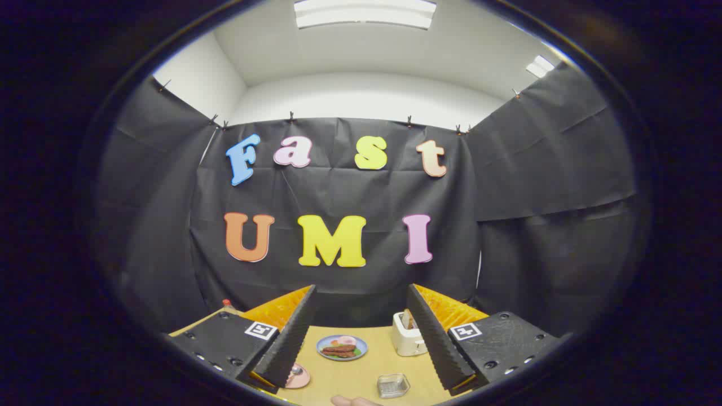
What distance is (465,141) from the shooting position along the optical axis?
104.3cm

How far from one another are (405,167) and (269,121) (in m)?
1.013

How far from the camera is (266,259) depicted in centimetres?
81.3

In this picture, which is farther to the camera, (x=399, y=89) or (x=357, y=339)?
(x=399, y=89)

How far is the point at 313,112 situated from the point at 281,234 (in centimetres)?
101.4

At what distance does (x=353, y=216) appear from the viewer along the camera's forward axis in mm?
923

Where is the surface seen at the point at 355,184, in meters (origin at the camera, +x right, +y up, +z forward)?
(-0.059, 0.141, 0.961)

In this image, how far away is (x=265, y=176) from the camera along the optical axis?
920mm

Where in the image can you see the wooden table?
(367, 366)

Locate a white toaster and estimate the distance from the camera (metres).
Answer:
(406,335), 0.446 metres

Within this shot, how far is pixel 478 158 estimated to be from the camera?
938mm

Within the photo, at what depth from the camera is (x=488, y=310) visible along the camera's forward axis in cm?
67.7

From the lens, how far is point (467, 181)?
972mm

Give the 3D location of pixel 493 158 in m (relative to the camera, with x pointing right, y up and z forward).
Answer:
(0.713, 0.316, 0.799)

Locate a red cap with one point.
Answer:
(227, 303)

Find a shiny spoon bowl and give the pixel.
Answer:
(295, 370)

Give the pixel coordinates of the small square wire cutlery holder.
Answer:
(393,385)

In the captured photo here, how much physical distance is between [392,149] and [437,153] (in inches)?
11.37

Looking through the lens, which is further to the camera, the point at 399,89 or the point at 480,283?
the point at 399,89

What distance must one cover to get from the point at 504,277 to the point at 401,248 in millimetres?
607

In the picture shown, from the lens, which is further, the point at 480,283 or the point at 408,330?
the point at 480,283

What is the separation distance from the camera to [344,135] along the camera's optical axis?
3.390 feet
